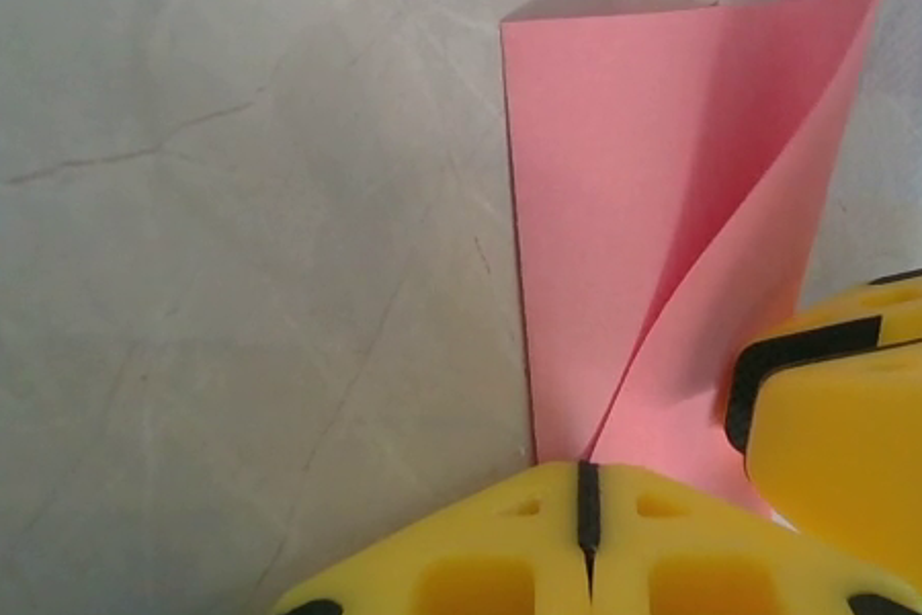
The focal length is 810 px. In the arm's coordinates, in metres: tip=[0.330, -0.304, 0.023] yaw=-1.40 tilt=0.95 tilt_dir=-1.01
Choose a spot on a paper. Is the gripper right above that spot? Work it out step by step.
Paper: pixel (675, 136)
Where the gripper would land: (552, 495)
Gap right in the picture ≈ 0.023 m
Gap up in the picture ≈ 0.042 m
Picture right, in the arm's axes = (cos(yaw), sin(yaw)) = (cos(-1.40), sin(-1.40)) = (0.170, -0.985)
Picture up, in the arm's axes = (-sin(yaw), cos(yaw)) = (0.985, 0.170)
Move = gap right * picture right + gap up * picture up = 0.023 * (0.170, -0.985) + 0.042 * (0.985, 0.170) = (0.045, -0.016) m
New position = tip + move = (0.330, -0.304) + (0.045, -0.016) = (0.375, -0.320) m
Length of the move = sqrt(0.045^2 + (-0.016)^2) = 0.048 m
Lined up (within 0.02 m)? 0.048 >= 0.02, so no
